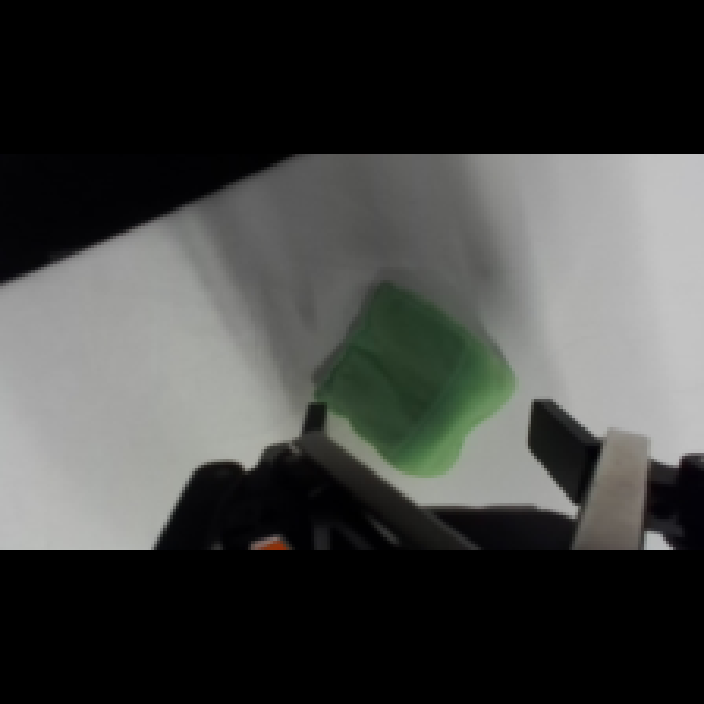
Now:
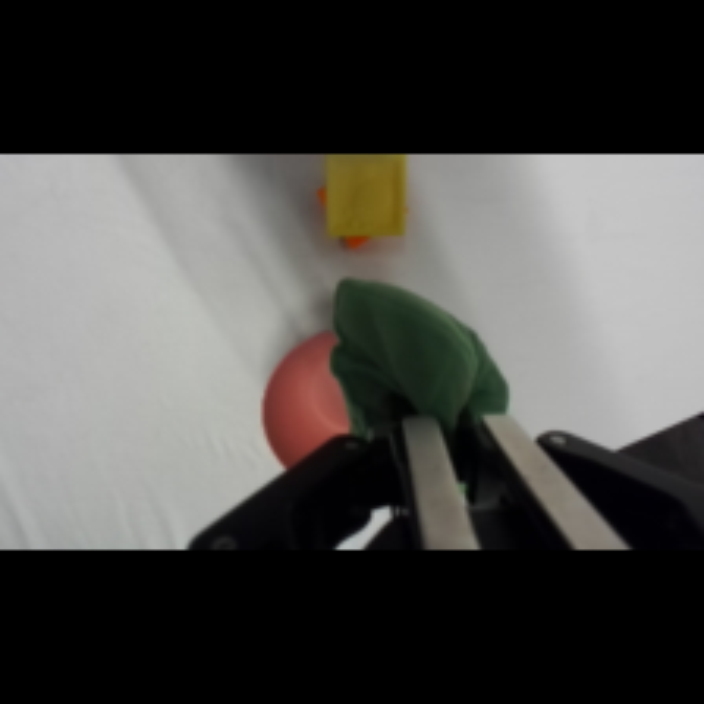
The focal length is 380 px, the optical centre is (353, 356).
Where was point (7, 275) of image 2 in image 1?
out of view
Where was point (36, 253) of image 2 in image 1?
out of view
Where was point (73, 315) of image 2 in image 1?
out of view
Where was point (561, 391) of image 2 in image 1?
out of view
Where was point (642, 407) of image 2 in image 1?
out of view
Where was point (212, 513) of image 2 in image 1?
out of view
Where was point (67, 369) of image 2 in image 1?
out of view
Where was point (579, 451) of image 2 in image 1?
on the gripper
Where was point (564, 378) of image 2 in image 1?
out of view
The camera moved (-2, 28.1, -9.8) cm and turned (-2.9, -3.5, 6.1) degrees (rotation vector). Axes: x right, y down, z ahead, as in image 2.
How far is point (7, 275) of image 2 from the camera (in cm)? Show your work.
Same point in image 1: out of view, so can't triangulate
Depth ≈ 37.1 cm
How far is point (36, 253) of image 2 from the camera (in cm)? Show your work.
Same point in image 1: out of view, so can't triangulate
Depth ≈ 36.6 cm
